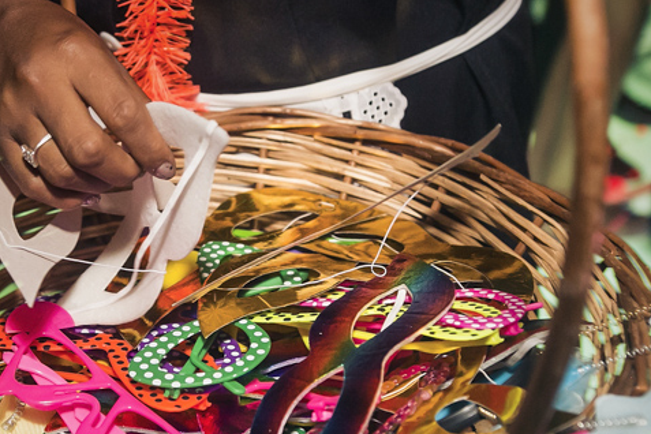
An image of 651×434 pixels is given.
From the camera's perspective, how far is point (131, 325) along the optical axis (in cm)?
62

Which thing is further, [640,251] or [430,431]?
[640,251]

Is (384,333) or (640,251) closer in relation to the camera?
(384,333)

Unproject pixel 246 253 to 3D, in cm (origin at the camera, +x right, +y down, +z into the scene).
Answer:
(-7, 3, 63)

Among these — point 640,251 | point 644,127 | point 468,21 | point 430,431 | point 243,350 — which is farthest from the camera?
point 644,127

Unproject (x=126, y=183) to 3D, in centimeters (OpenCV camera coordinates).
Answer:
(-14, -2, 52)

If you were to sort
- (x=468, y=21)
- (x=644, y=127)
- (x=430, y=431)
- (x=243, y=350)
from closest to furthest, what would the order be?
(x=430, y=431)
(x=243, y=350)
(x=468, y=21)
(x=644, y=127)

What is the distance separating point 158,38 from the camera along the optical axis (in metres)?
0.65

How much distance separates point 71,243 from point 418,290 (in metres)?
0.27

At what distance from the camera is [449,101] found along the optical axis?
0.71 metres

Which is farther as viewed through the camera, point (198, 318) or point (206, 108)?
point (206, 108)

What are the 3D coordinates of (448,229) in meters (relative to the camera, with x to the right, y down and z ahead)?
(0.11, 0.01, 0.69)

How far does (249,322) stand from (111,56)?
214mm

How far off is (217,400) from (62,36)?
0.90ft

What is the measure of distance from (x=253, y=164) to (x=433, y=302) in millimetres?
243

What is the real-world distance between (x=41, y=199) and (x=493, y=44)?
0.41 metres

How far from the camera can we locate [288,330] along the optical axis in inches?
23.2

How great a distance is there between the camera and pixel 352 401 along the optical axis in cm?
47

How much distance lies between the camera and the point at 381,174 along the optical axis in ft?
2.25

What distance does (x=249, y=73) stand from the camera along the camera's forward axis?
0.70 metres

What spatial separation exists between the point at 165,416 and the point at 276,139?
0.28 metres

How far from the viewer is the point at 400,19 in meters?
0.67

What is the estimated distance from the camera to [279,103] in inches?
28.3
